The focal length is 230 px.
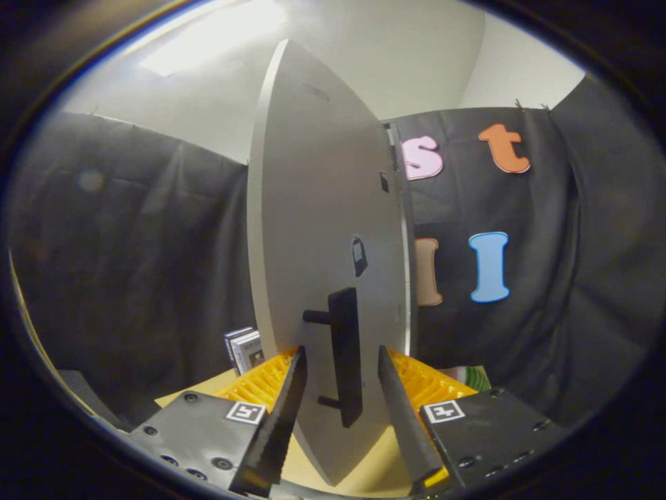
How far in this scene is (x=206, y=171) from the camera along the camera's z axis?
945mm

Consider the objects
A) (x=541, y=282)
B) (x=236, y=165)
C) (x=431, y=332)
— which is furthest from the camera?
(x=236, y=165)

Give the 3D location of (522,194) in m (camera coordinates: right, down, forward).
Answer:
(0.619, -0.222, 0.540)

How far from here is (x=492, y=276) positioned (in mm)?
605

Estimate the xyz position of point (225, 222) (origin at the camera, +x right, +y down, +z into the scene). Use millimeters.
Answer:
(-545, -162, 1052)

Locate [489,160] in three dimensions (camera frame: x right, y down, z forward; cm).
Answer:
(53.1, -36.9, 59.3)

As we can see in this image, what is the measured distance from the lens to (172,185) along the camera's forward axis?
0.78 metres

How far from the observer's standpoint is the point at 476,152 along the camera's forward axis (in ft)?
2.02

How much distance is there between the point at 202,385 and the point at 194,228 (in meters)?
0.80

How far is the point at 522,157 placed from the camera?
52.0 cm

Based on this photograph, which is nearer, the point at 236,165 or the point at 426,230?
the point at 426,230

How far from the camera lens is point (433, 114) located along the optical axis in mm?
679

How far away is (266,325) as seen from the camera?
139 millimetres

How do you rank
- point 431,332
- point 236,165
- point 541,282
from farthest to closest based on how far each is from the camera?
point 236,165, point 431,332, point 541,282

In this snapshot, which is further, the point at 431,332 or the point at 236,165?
the point at 236,165

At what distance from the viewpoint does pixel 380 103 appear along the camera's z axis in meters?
1.44

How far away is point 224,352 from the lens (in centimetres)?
91.5

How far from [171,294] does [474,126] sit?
4.621 feet

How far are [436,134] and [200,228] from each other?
108.8 cm

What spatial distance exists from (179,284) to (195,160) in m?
0.66

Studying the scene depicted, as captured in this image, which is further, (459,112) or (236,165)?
(236,165)

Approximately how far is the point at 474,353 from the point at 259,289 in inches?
32.66

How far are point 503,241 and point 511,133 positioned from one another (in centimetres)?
47.7
